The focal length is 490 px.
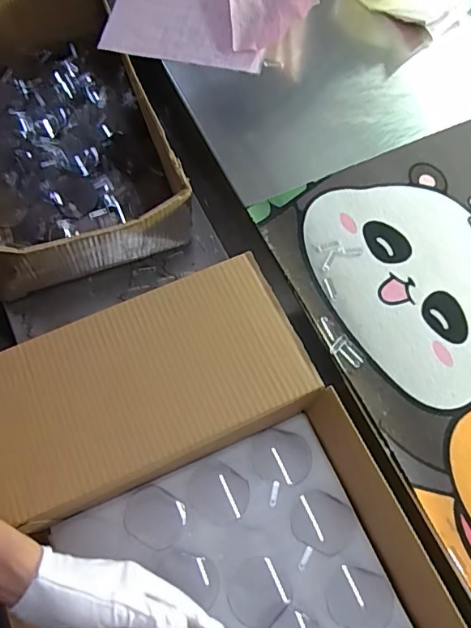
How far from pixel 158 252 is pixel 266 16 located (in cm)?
34.0

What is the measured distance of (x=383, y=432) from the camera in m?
0.464

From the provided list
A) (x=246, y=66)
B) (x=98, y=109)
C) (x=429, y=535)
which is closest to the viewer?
(x=429, y=535)

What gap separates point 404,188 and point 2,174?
52.2cm

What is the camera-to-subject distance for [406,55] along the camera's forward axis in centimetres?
69.0

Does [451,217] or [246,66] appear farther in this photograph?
[246,66]

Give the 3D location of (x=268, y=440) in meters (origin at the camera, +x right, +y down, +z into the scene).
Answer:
(0.036, 0.141, 0.549)

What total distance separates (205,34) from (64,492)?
0.570 metres

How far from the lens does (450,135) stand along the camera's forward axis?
0.600 m

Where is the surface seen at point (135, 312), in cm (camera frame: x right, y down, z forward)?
(-10.0, -0.1, 48.6)

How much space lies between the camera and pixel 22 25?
0.718 metres

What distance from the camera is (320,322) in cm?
49.6

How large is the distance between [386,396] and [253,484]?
173mm

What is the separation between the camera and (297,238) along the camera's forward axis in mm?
532

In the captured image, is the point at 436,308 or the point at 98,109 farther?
the point at 98,109

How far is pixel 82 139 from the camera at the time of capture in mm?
675

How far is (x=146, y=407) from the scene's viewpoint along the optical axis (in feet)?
1.480

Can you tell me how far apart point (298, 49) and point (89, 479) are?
581mm

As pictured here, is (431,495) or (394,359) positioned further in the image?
(394,359)

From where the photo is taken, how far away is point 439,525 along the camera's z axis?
437mm

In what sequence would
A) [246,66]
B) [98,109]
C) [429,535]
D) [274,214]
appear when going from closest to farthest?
[429,535]
[274,214]
[246,66]
[98,109]

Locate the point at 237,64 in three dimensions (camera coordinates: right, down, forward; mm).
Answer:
(1, -311, 620)

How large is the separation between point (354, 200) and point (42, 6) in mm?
542
